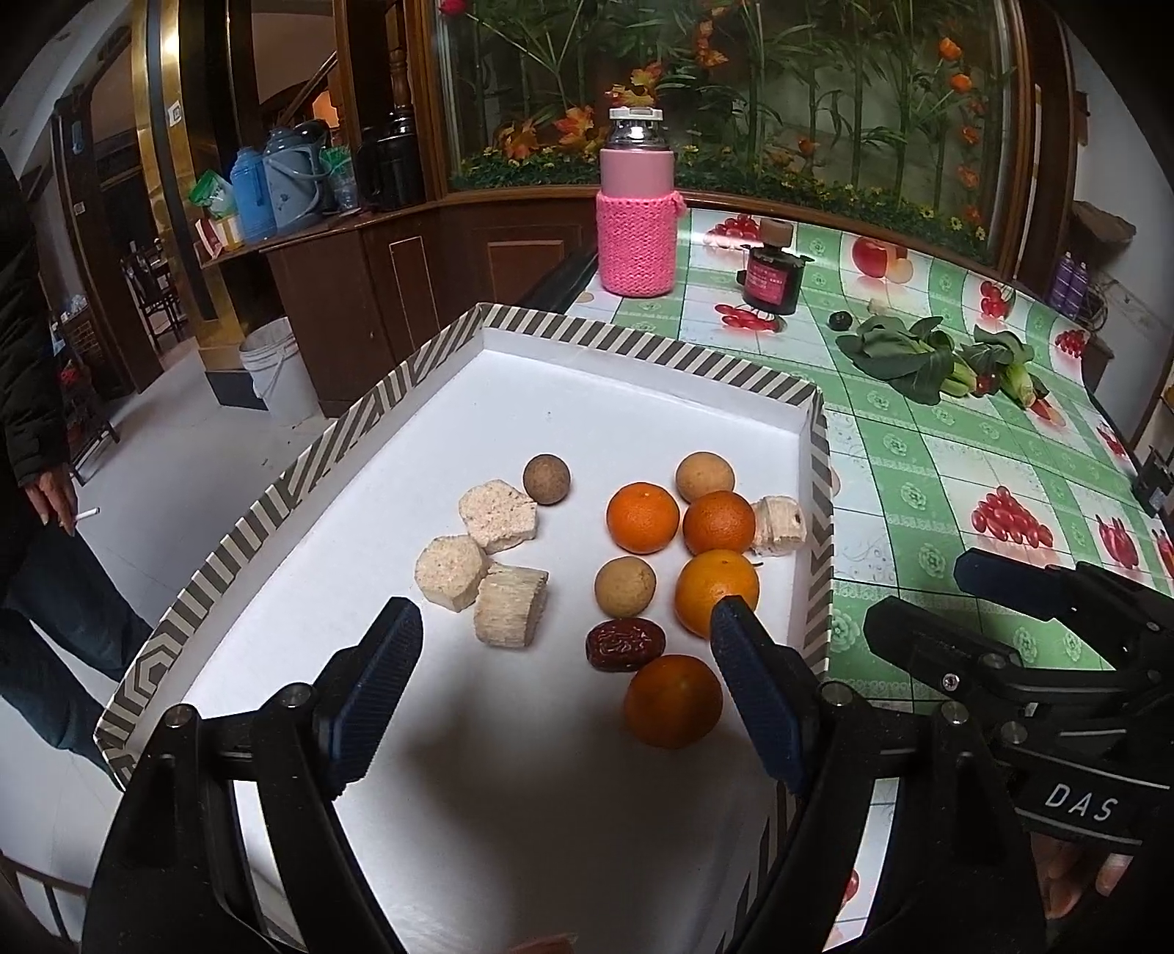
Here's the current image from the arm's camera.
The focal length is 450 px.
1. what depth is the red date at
Estimated at 15.0 centimeters.
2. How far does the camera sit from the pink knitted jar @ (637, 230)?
Approximately 35.7 centimeters.
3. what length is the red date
Maybe 2.8 centimeters.
